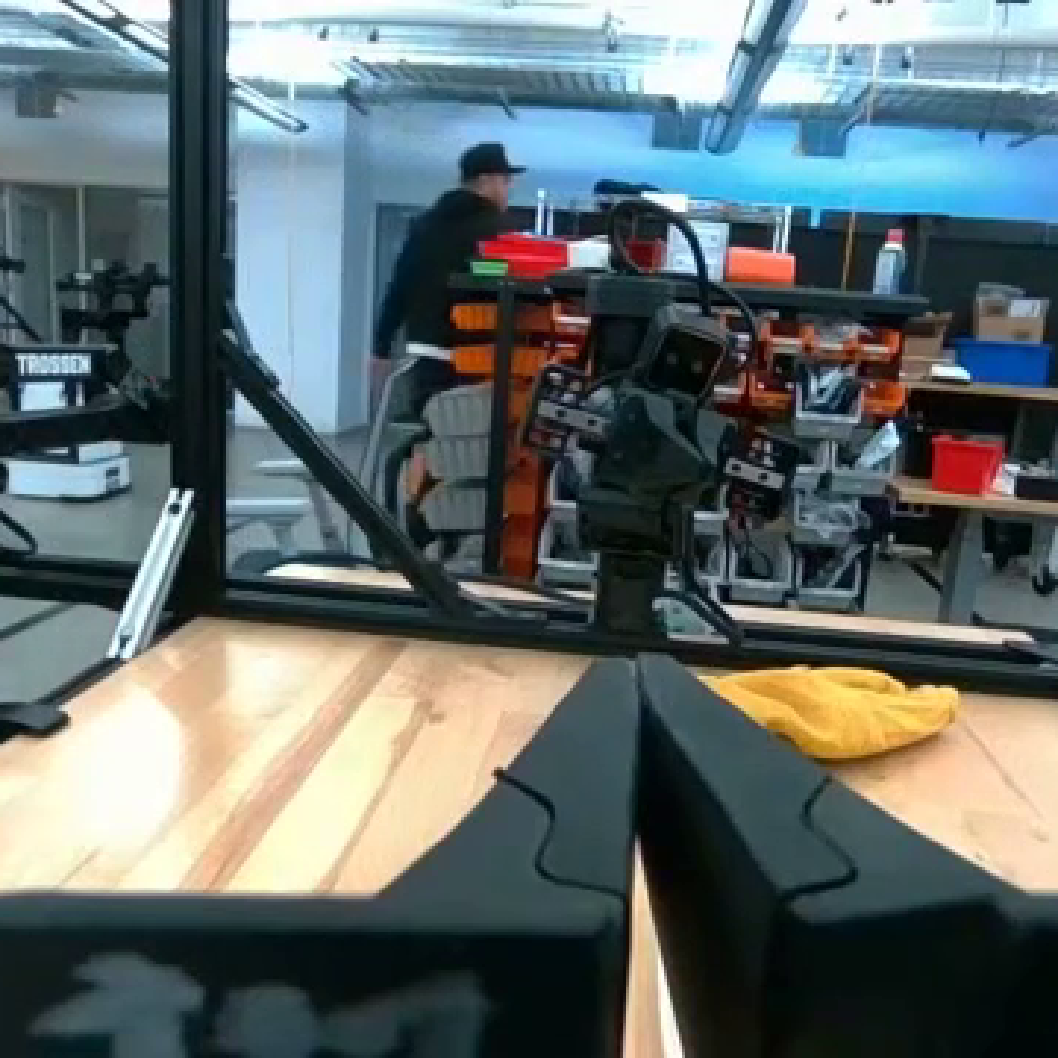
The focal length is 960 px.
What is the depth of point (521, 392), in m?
2.66
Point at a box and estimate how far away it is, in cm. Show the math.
Location: (1012, 318)
Edges: (973, 316), (1043, 320)
Apparent span = √((1043 - 973)² + (320 - 316)²) = 70 px
Actual span ≈ 30.7 cm
Distance from the camera = focal length × actual span / apparent span = 960 × 30.7 / 70 = 421.0 cm
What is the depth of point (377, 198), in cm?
513.2
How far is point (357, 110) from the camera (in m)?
5.07
